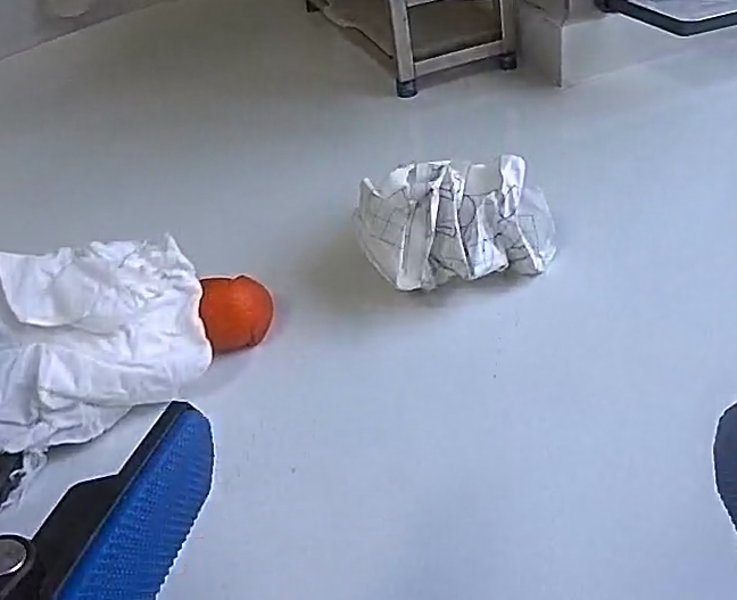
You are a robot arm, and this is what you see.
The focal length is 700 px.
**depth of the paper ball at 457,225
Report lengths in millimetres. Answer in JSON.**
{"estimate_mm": 251}

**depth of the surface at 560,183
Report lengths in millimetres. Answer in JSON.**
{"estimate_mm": 318}

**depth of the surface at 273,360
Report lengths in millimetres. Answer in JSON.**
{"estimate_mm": 261}

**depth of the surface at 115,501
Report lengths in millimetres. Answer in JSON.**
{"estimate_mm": 90}

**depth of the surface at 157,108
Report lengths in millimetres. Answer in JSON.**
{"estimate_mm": 456}

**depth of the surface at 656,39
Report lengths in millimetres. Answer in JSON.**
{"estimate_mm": 393}

